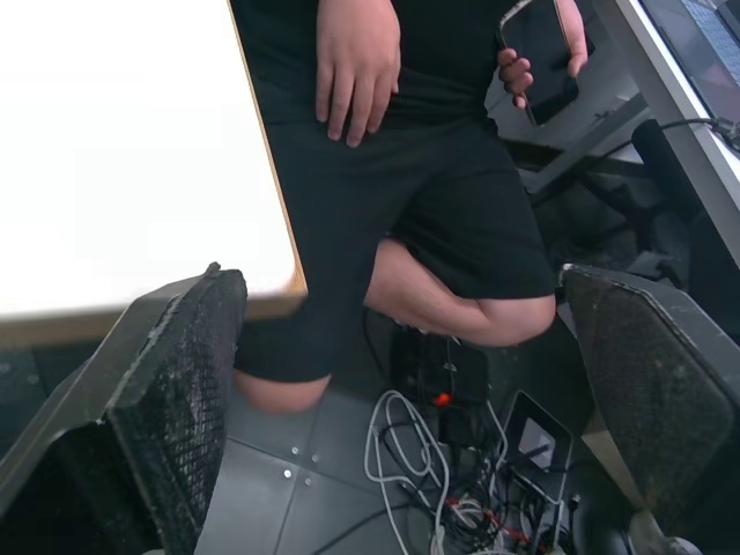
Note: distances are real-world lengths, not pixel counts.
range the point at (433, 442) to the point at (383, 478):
14 centimetres
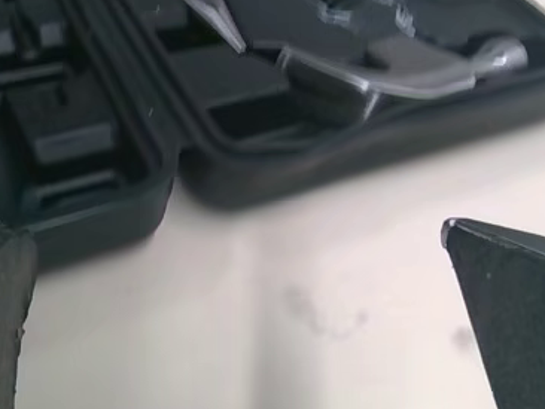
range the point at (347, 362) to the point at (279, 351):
2 centimetres
